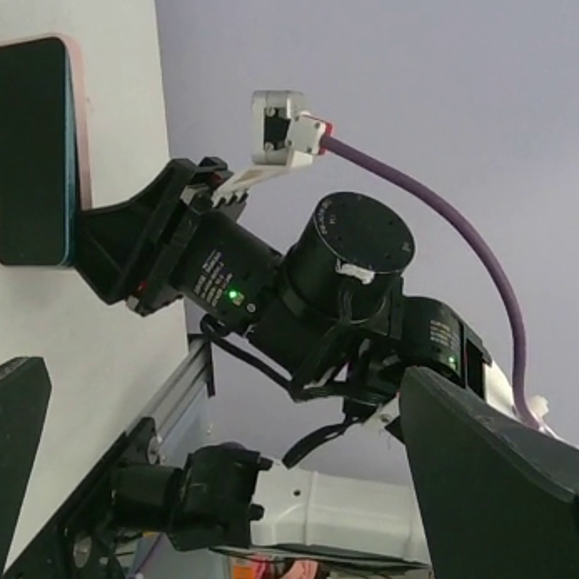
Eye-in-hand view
To center on the cased phone at pixel [32, 149], the arm must translate left.
From the viewpoint of this photo, the cased phone at pixel [32, 149] is 41.4 cm away.
